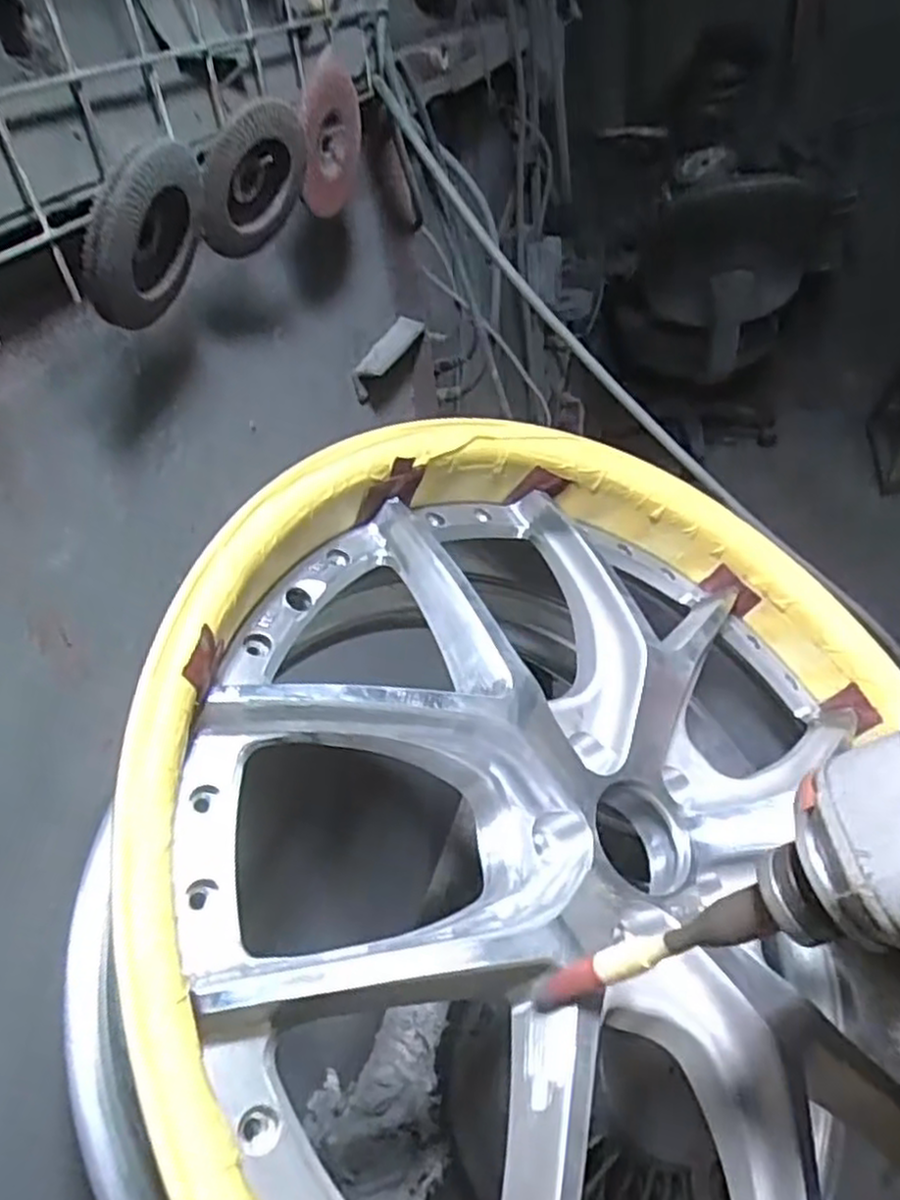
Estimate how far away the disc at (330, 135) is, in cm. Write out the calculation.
Endpoints: (327, 52), (331, 218)
Real size: about 12.4 cm
Apparent size = sqrt((331 - 327)^2 + (218 - 52)^2) = 166 px
Focal length: about 740 px
Distance from the camera = focal length * real size / apparent size = 740 * 12.4 / 166 = 55.3 cm
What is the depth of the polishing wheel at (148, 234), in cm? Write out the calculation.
Endpoints: (172, 139), (114, 325)
Real size: about 10.6 cm
Apparent size = sqrt((172 - 114)^2 + (325 - 139)^2) = 195 px
Distance from the camera = focal length * real size / apparent size = 740 * 10.6 / 195 = 40.2 cm
